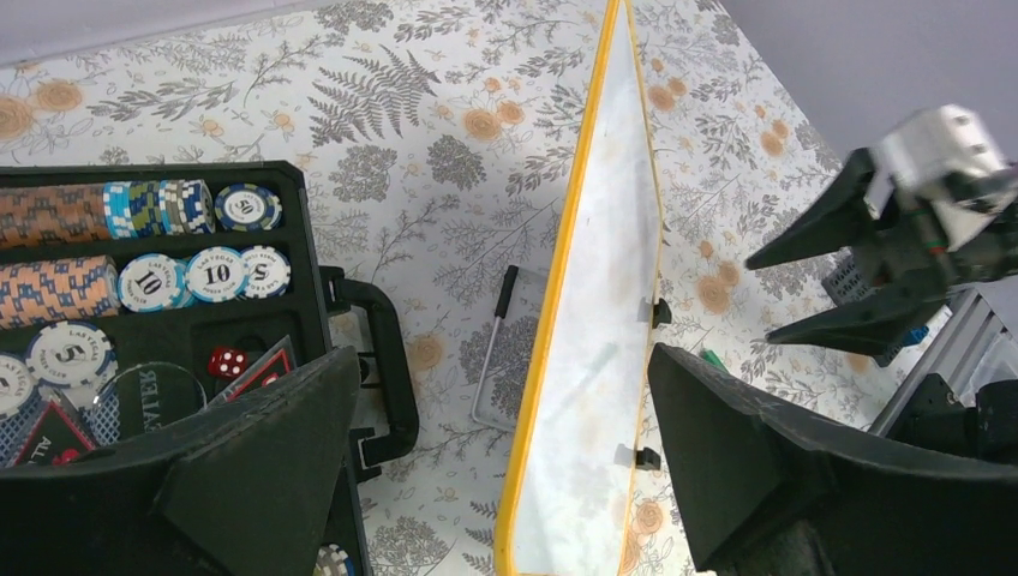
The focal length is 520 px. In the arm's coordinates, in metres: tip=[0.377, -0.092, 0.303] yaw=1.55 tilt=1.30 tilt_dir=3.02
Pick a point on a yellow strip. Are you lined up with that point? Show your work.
Yellow strip: at (556, 276)
Where the gripper would land if lowered vertically: (386, 451)
Gap right in the image ≈ 0.043 m
Gap up in the image ≈ 0.056 m
Image right, in the arm's axes = (cos(yaw), sin(yaw)) = (cos(1.55), sin(1.55)) = (0.021, 1.000)
Image up, in the arm's axes = (-sin(yaw), cos(yaw)) = (-1.000, 0.021)
Move = gap right × image right + gap up × image up = 0.043 × (0.021, 1.000) + 0.056 × (-1.000, 0.021) = (-0.055, 0.044) m
Goal = tip + move = (0.377, -0.092) + (-0.055, 0.044) = (0.322, -0.048) m
Distance to move = √((-0.055)² + 0.044²) = 0.070 m
Lined up (within 0.02 m)? 0.070 ≥ 0.02, so no
